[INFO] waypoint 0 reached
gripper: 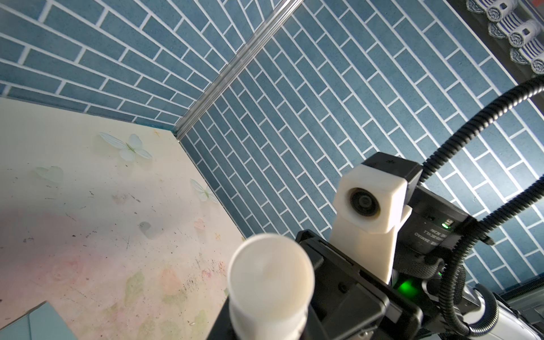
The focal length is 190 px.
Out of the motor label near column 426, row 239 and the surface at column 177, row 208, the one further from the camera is the surface at column 177, row 208.
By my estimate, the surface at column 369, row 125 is 580mm from the camera.
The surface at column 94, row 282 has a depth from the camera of 277mm.
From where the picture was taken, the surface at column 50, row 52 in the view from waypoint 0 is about 338mm away.
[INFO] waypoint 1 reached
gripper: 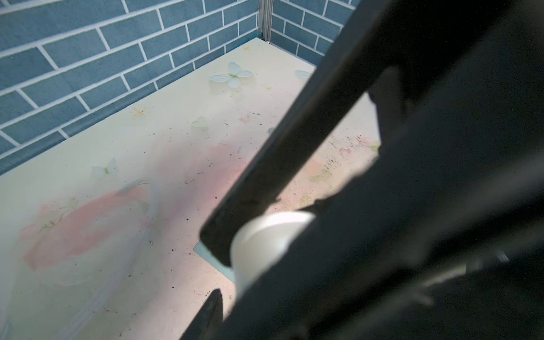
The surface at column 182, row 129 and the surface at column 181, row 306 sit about 316mm from each other.
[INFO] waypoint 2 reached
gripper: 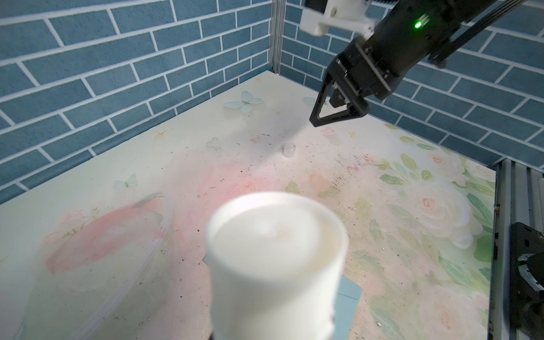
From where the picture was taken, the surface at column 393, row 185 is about 414mm away.
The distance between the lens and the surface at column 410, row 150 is 486mm.
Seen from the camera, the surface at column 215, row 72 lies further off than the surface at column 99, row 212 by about 235mm.
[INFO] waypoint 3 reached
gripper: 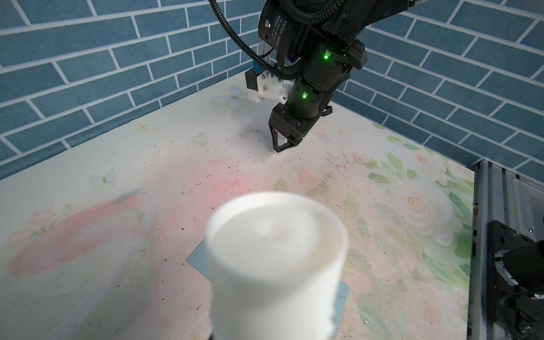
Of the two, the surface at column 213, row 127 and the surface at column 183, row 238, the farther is the surface at column 213, row 127.
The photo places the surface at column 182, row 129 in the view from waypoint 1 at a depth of 414mm.
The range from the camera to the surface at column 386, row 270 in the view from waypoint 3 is 310mm.
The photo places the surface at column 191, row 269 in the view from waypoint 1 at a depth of 282mm.
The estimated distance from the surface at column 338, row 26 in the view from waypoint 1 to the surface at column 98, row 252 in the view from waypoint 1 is 732mm.
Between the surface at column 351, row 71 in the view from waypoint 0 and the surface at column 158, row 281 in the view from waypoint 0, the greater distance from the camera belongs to the surface at column 351, row 71 in the view from waypoint 0.
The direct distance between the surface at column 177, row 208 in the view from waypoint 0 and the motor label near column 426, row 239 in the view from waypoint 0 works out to 491mm.
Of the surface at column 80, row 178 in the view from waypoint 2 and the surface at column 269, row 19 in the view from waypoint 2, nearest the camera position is the surface at column 80, row 178 in the view from waypoint 2.
